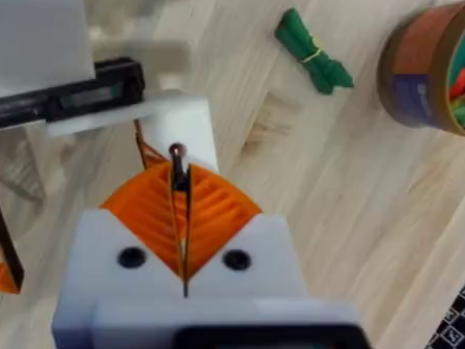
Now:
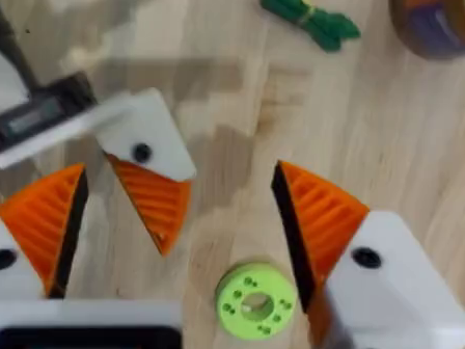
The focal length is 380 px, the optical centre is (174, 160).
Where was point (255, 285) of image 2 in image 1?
hidden
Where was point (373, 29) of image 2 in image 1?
[362, 83]
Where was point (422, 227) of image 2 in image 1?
[358, 267]
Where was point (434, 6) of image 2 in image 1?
[419, 78]
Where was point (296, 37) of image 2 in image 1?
[297, 73]
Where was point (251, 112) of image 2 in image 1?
[242, 131]
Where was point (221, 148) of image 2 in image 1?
hidden
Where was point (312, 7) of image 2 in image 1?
[319, 50]
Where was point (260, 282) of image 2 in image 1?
hidden
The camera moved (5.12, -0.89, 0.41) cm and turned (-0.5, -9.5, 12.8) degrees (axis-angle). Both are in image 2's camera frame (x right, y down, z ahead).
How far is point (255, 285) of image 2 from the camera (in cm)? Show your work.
Match in image 1: hidden, so can't triangulate
Depth ≈ 41.6 cm
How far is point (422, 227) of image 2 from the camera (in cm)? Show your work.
Match in image 1: (358, 267)
Lens distortion: small
With the camera's turn undone = (358, 267) rotated by (0.5, 9.5, -12.8) degrees = (464, 219)
Shift in x = 464 − 422 = 42 px
Pixels from centre = 464 − 174 = 290 px
Depth = (focal length × move right − pixels from centre × move ahead) / shift = (380 × 5.12 − 290 × 0.41) / 42 = (1945.6 − 118.9) / 42 = 1826.7 / 42 = 43.5 cm
